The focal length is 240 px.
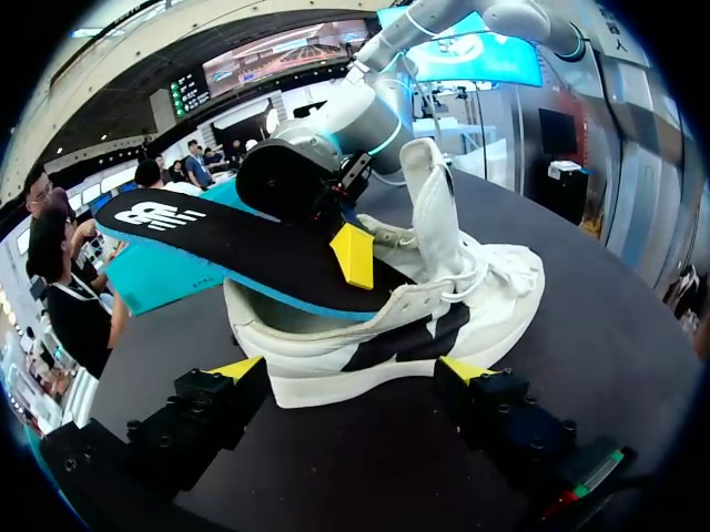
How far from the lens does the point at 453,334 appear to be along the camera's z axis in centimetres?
15.3

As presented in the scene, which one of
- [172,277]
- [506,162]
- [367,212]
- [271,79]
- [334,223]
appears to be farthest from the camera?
[271,79]

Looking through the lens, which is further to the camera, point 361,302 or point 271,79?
point 271,79

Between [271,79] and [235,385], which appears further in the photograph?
[271,79]

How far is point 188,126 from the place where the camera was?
491.1 cm

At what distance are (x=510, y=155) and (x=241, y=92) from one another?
283.09 inches

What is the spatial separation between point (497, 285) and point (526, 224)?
0.859 feet

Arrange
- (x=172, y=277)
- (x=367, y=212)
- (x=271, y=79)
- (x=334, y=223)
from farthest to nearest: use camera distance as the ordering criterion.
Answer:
(x=271, y=79) > (x=367, y=212) > (x=172, y=277) > (x=334, y=223)

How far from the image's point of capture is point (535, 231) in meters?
0.300

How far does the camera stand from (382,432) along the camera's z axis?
146 millimetres

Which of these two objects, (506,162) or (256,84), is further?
(256,84)

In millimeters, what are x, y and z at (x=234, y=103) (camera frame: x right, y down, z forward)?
(-3519, -4998, 4996)

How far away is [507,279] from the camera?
15.6 centimetres

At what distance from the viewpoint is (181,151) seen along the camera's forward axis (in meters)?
5.148

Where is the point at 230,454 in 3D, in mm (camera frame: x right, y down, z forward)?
(-108, 163, 138)

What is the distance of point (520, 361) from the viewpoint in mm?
157

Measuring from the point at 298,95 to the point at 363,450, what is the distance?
7.539 meters

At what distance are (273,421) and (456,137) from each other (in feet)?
11.289

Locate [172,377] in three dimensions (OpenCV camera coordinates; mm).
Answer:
(-237, 140, 217)

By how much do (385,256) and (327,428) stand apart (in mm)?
147

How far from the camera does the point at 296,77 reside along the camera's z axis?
4.959m

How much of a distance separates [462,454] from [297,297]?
0.157 meters

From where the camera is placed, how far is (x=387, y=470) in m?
0.119
